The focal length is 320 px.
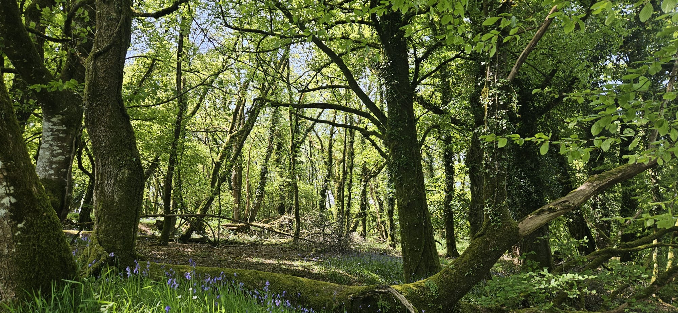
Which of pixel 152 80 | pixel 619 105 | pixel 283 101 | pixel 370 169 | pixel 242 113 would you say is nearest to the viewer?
pixel 619 105

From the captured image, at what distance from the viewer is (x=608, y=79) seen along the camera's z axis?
32.9 feet

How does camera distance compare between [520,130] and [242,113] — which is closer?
[520,130]

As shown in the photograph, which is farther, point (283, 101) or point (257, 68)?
point (283, 101)

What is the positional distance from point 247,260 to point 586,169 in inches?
515

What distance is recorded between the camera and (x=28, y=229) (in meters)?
2.34

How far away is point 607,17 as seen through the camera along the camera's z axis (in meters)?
2.29

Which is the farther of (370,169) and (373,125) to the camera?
(370,169)

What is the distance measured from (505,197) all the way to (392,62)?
4.23m

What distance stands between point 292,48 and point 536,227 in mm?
10173

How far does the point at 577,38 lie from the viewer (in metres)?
8.49

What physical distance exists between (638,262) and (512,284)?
15.3 ft

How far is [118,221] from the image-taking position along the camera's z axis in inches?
140

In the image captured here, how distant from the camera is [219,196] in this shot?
9.69 meters

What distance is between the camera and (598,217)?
11.2m

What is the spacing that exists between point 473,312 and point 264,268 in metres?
4.76

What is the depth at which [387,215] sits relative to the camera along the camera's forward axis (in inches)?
840

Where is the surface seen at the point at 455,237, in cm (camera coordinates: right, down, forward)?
(563, 392, 1529)

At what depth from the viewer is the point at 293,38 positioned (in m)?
6.62

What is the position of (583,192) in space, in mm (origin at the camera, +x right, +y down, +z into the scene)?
(3420, 510, 4414)

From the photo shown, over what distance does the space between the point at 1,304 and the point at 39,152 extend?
15.6ft

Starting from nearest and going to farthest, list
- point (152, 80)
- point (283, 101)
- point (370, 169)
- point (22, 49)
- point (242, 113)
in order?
point (22, 49)
point (152, 80)
point (283, 101)
point (242, 113)
point (370, 169)

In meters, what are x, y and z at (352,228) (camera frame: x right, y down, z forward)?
(0.90, 4.88, 21.25)
